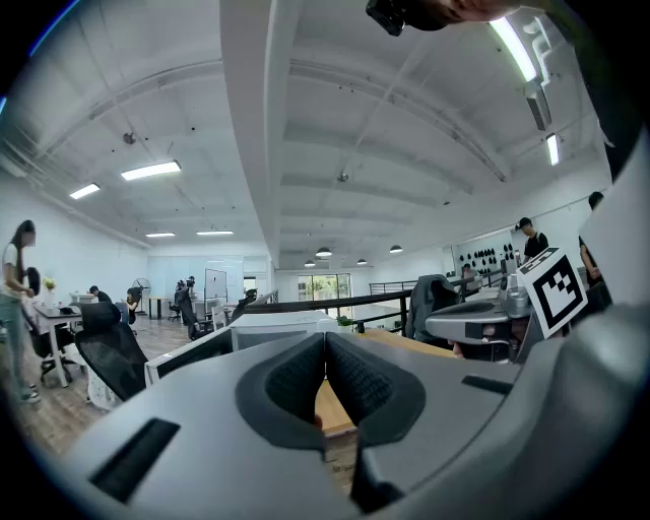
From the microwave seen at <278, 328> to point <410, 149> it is fourteen feet.
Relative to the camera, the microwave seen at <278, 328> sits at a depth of two feet.
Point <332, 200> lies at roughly seventeen feet from the camera.
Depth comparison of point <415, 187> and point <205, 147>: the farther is point <415, 187>.
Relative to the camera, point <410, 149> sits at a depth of ten feet.
